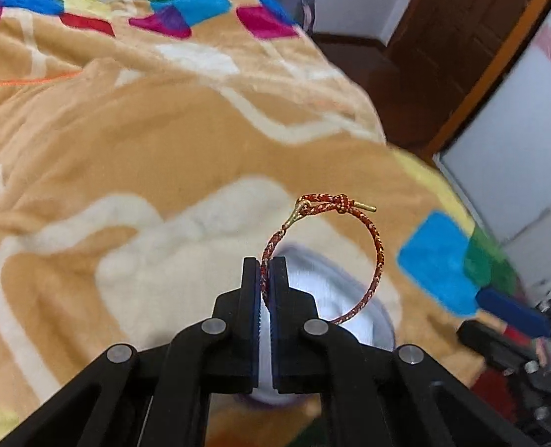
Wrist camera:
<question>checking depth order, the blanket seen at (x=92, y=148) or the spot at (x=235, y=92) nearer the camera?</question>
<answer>The blanket seen at (x=92, y=148)</answer>
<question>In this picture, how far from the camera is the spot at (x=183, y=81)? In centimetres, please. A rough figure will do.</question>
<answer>25 centimetres</answer>
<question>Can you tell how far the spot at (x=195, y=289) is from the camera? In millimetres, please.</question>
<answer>191 millimetres</answer>
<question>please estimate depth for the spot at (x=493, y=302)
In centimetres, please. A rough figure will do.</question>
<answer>15 centimetres</answer>
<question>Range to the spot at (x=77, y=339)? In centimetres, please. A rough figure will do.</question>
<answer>14 centimetres</answer>
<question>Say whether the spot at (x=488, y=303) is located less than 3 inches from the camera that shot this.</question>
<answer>No</answer>
